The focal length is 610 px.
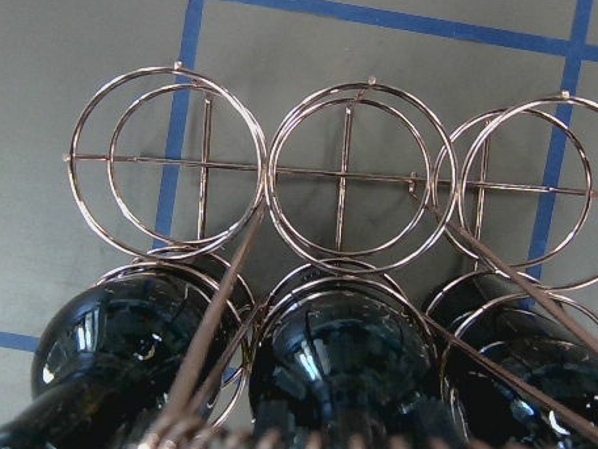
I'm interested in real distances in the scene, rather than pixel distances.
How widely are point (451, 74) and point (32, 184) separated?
27.3 cm

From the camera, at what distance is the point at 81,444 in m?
0.15

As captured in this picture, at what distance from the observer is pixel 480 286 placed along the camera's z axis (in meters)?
0.33

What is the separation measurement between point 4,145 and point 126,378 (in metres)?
0.25

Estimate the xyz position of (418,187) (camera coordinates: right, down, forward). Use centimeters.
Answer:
(7.6, -2.4, 38.0)

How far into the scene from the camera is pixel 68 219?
38.9 centimetres

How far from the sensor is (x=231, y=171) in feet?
1.26

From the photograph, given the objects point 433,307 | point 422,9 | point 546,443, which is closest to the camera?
point 546,443

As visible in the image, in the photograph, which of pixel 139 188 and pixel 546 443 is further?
pixel 139 188

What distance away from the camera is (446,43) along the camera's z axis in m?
0.37

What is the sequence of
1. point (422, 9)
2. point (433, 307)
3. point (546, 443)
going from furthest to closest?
point (422, 9), point (433, 307), point (546, 443)

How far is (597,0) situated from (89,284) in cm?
36.6

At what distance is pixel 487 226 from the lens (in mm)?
381

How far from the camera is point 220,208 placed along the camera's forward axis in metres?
0.39

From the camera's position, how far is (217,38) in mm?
374

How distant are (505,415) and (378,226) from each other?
169mm

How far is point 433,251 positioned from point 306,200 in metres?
0.09

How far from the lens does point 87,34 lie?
0.38m

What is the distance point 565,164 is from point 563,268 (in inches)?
2.60

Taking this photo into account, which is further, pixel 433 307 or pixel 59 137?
pixel 59 137

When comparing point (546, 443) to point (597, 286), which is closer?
point (546, 443)

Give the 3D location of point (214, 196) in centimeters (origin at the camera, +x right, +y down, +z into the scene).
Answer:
(-5.4, -1.8, 38.5)

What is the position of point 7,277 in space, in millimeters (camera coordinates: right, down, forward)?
(-188, 34, 394)
